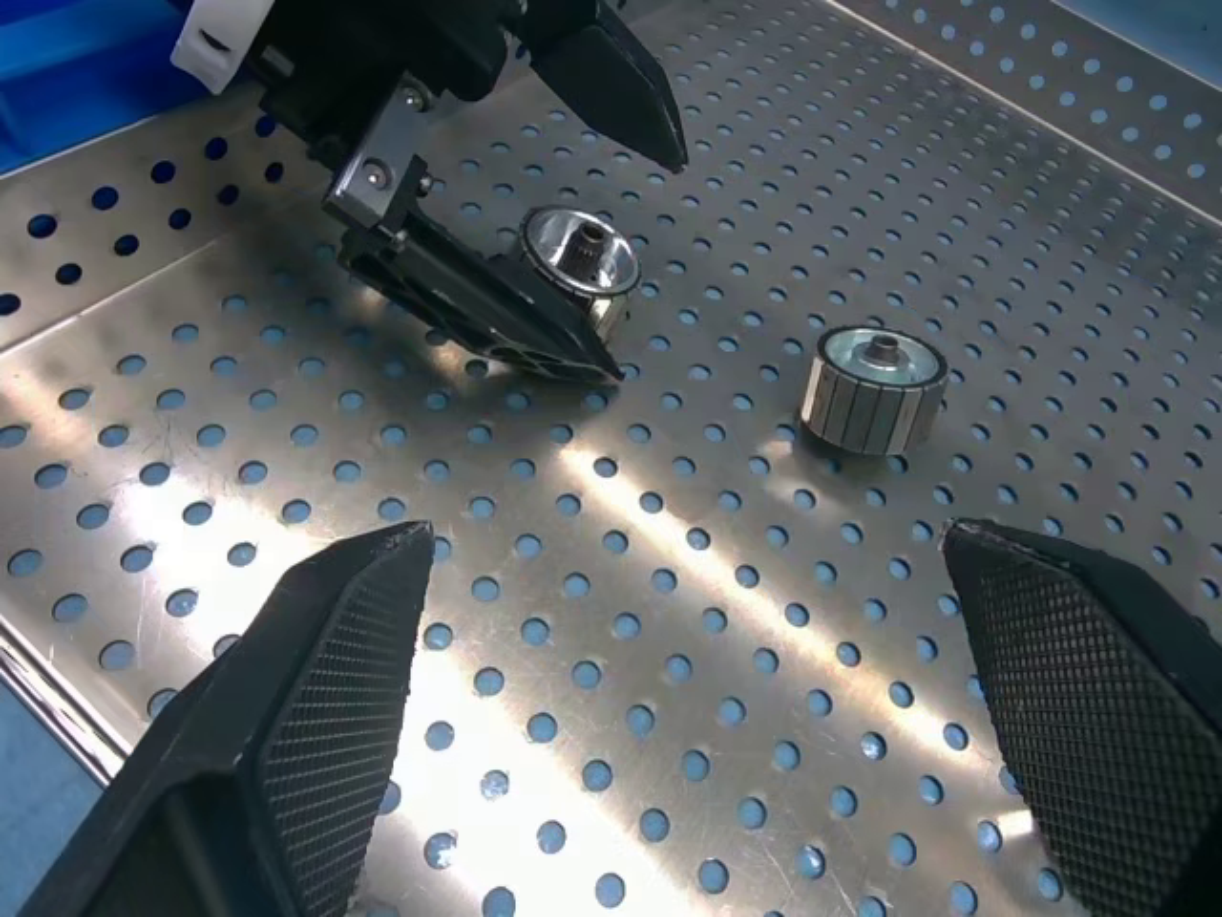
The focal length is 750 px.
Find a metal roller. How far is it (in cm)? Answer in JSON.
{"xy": [875, 386], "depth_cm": 20.5}
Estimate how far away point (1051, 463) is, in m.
0.248
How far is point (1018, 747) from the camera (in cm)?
8.3
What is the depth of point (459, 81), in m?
0.165
